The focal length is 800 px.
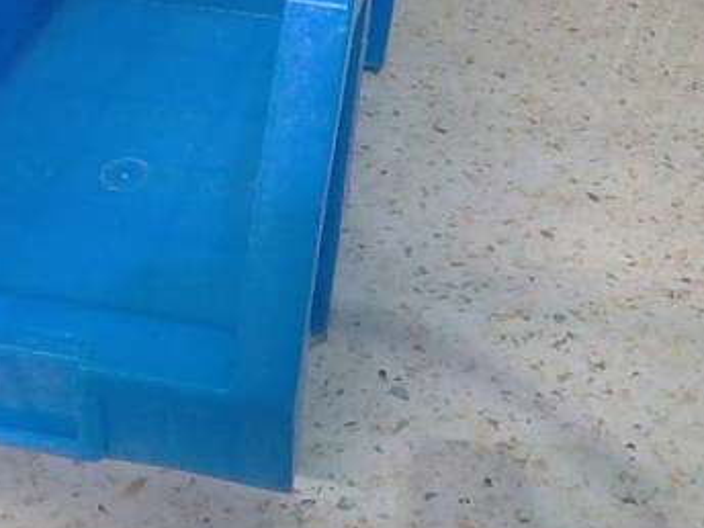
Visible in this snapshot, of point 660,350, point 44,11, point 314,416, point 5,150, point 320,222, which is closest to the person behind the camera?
point 320,222

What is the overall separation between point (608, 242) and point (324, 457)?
0.120m

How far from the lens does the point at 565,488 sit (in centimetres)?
19.4

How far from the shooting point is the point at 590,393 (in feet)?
0.705

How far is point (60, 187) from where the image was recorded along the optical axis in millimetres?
251

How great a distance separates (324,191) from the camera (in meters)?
0.130

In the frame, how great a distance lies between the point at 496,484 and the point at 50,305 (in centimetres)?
11.2

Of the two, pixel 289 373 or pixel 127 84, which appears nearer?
pixel 289 373

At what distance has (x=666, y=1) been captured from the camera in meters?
0.375

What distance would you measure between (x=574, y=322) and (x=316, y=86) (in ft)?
0.441

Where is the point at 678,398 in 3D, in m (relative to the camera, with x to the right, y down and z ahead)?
(0.085, 0.035, 0.216)

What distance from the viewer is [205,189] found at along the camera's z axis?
256 mm

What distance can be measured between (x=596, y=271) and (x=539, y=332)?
1.31 inches

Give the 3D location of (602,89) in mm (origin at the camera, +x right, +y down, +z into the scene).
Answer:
(96, -67, 320)

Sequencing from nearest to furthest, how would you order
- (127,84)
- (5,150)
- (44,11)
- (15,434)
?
(15,434), (5,150), (127,84), (44,11)

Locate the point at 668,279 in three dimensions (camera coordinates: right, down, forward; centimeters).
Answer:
(9.4, 0.5, 24.8)

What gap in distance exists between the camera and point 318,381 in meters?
0.210

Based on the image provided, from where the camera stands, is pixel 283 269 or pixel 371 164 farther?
pixel 371 164

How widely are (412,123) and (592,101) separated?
7.2 cm

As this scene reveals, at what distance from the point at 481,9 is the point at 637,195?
0.127 metres

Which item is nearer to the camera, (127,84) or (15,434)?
(15,434)

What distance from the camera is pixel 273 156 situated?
0.422 feet

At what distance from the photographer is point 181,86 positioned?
0.965ft
